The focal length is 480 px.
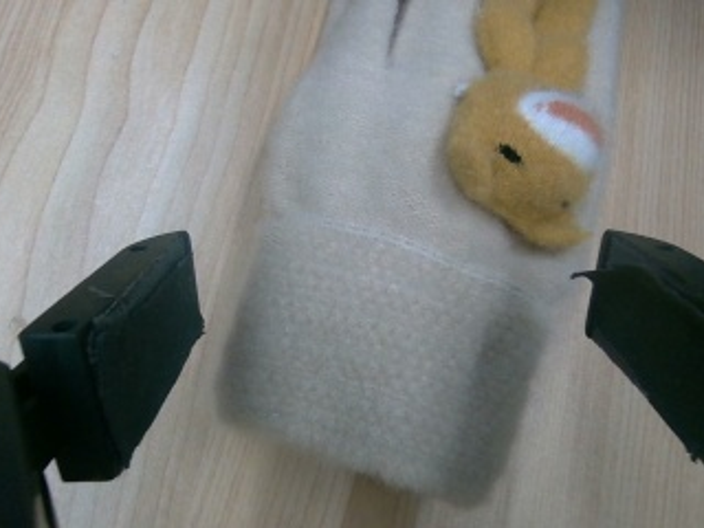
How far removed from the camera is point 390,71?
0.460 ft

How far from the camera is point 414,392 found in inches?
4.53

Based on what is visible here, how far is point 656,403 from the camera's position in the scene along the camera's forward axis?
0.079 metres

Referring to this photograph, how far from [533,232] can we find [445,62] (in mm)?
58

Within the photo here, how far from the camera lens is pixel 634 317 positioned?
0.270 feet

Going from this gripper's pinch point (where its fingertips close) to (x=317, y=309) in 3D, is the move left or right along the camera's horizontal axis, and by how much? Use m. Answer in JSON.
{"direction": "left", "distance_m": 0.021}

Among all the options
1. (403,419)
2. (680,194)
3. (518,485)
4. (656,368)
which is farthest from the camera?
(680,194)

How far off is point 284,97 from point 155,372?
11.3cm

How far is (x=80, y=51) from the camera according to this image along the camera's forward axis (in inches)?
6.34

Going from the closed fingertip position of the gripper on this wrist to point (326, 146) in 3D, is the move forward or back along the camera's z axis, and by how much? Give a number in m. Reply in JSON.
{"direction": "forward", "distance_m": 0.020}

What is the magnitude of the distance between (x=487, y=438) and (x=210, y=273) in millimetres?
91

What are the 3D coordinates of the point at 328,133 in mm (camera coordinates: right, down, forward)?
(-6, -37, 134)

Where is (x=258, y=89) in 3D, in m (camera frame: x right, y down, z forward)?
(-0.032, -0.060, 0.164)

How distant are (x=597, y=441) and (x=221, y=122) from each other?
0.517 ft

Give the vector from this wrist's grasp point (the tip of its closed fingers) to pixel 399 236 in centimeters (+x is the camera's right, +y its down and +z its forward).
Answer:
(0.0, -1.3, 1.0)

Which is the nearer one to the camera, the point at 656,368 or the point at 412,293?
the point at 656,368

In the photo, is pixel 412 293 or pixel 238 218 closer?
pixel 412 293

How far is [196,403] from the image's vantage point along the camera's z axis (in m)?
0.136

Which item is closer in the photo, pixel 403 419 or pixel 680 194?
pixel 403 419

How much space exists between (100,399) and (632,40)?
216 mm

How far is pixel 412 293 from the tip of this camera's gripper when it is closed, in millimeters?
7

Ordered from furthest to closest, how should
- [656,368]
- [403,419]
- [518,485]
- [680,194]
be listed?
[680,194]
[518,485]
[403,419]
[656,368]

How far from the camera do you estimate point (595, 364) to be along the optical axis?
0.494ft

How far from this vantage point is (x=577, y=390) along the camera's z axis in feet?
0.484

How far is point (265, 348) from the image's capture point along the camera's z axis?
119mm

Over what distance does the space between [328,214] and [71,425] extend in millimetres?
76

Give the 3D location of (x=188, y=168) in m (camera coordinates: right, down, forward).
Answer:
(-0.053, -0.031, 0.154)
